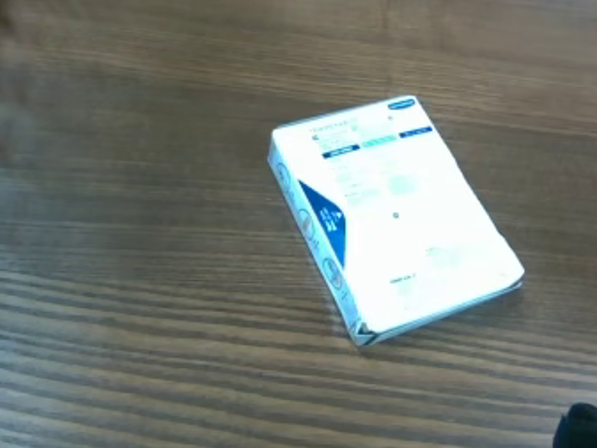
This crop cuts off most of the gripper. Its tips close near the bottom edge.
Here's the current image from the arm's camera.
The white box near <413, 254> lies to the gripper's right.
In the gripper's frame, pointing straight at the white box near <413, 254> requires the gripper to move down.
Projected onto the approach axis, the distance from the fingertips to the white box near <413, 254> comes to 15.0cm.
